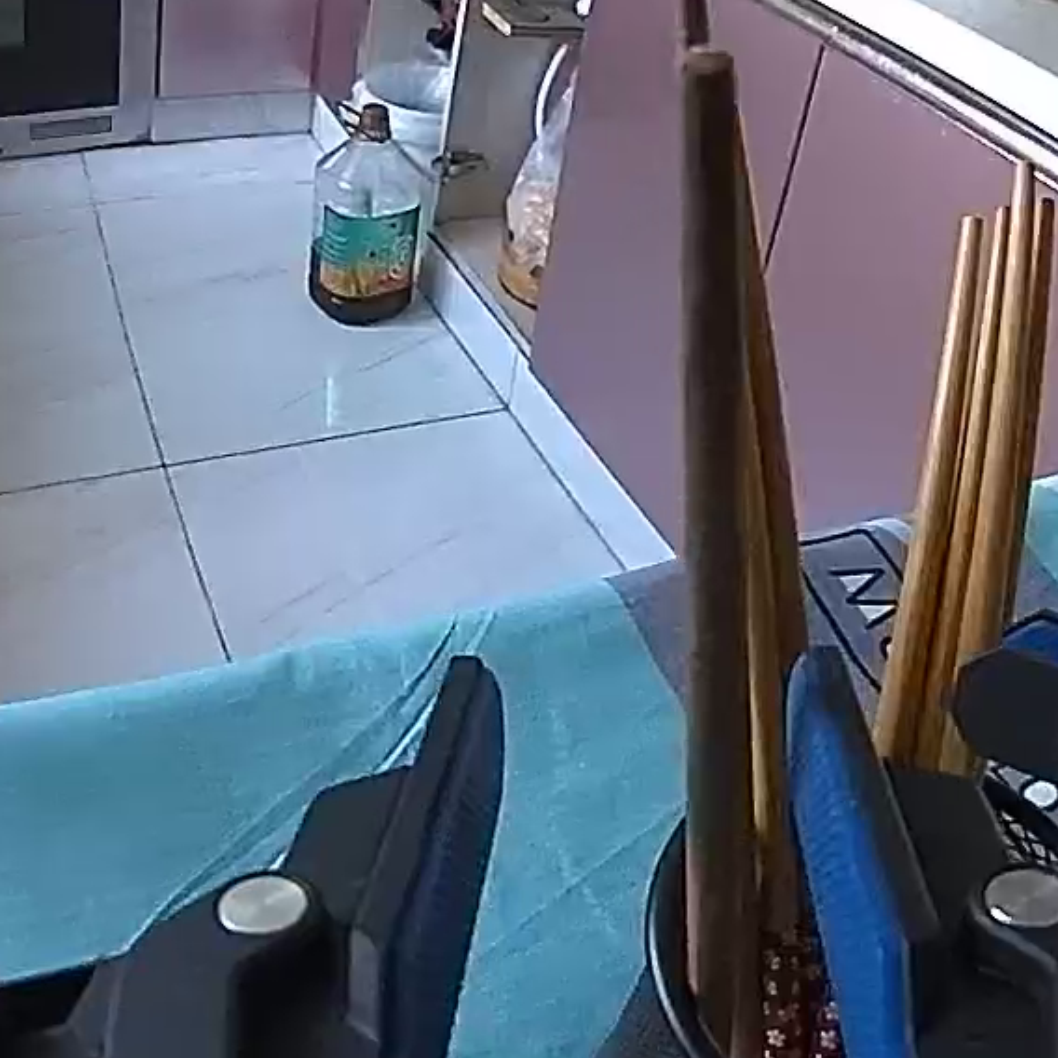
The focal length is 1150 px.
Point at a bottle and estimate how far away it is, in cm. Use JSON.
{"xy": [366, 256], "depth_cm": 177.5}
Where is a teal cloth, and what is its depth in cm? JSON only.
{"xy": [13, 835], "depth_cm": 27.0}
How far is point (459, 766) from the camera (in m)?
0.098
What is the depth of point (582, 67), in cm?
135.7
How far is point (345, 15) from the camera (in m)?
2.184
